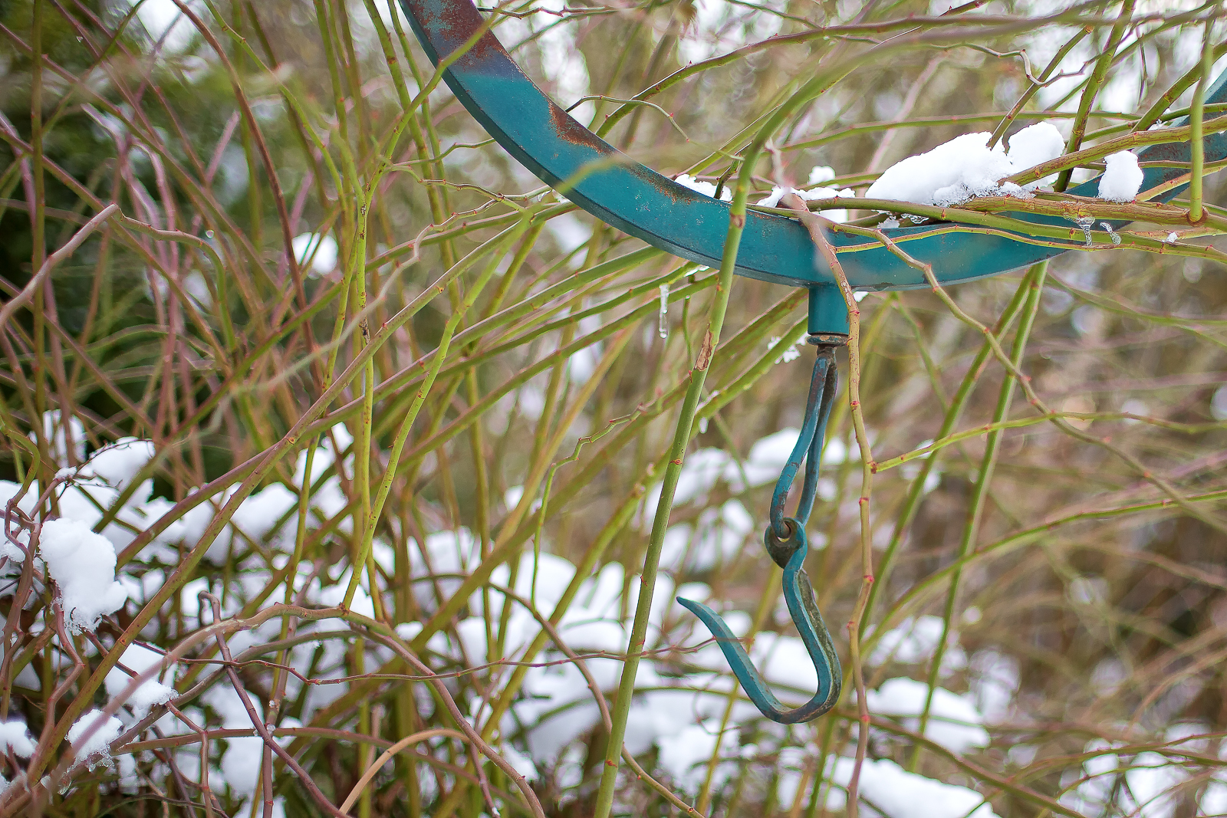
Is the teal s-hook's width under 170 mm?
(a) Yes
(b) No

(a) Yes

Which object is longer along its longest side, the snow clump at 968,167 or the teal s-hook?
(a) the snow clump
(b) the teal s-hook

(b) the teal s-hook

